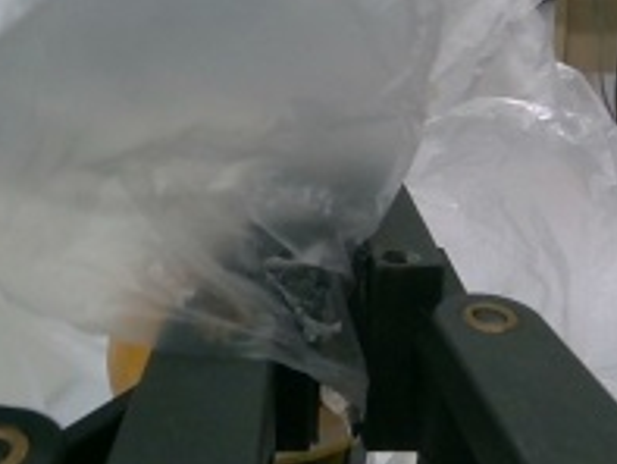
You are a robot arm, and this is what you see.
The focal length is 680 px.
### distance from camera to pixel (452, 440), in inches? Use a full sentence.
Pixel (452, 440) has a depth from the camera of 2.8 in.

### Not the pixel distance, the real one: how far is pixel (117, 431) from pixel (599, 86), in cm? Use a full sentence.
The 3D distance between pixel (117, 431) and pixel (599, 86) comes to 153.8 cm.

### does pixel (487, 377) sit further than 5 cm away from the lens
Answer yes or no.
Yes.

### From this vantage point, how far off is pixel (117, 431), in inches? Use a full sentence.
Looking through the camera, pixel (117, 431) is about 2.6 in away.

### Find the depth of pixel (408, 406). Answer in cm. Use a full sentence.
Pixel (408, 406) has a depth from the camera of 8.0 cm.

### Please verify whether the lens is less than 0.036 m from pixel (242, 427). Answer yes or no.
No.

